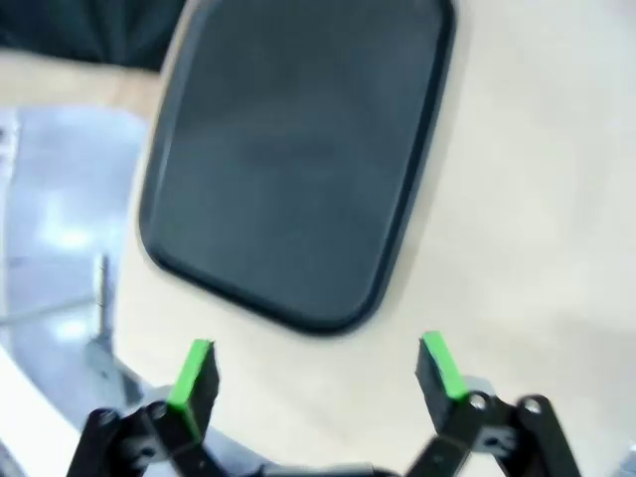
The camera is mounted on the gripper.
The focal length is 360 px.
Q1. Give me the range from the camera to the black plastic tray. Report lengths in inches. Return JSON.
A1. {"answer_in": 11.6}

